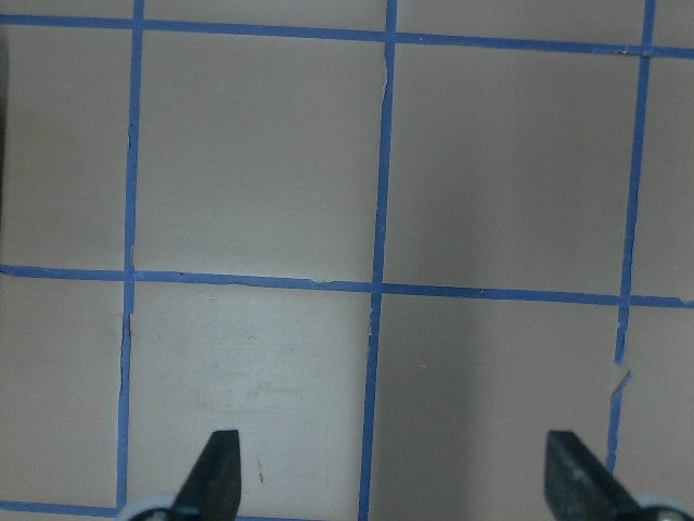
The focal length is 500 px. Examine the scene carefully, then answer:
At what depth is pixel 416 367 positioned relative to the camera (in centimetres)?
49.1

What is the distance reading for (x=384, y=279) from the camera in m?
0.487

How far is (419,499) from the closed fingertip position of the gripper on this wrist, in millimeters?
385

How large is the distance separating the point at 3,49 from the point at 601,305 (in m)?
0.624

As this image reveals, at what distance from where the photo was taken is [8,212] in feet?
1.587

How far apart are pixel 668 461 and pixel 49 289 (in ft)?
2.067

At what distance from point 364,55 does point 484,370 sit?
0.323m

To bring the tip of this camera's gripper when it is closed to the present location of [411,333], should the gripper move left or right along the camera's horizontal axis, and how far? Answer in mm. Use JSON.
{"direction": "right", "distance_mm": 48}

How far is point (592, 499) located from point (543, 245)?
1.304 feet

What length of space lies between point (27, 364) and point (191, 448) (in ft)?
0.591

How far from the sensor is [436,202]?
48.3 cm

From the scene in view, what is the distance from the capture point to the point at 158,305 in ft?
1.602

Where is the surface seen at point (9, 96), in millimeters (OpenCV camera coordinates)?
(-326, -159, 478)

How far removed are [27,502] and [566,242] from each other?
1.932 ft

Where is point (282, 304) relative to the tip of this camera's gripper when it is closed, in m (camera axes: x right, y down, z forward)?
(-0.078, -0.017, 0.328)

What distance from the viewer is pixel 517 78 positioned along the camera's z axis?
0.477 meters

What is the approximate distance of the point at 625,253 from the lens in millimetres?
485

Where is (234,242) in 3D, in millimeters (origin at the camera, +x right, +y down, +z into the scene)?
(-111, -19, 485)

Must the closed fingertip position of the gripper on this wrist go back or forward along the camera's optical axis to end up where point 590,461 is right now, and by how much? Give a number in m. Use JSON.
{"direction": "back", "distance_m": 0.036}

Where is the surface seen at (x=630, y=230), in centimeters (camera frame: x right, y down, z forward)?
(27.0, -3.1, 48.4)

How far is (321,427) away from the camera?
0.494 metres

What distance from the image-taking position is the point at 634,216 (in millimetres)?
483
